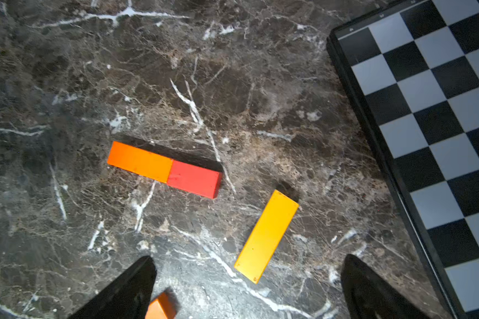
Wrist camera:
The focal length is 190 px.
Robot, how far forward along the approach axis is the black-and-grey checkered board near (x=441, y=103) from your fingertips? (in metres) 0.117 metres.
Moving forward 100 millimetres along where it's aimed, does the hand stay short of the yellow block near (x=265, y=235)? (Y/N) N.
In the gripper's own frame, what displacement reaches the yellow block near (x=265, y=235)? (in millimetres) Right 21 millimetres, then down 71 millimetres, then forward 82 millimetres.
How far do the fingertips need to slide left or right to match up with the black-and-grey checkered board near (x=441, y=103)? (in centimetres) Right 18.4 centimetres.
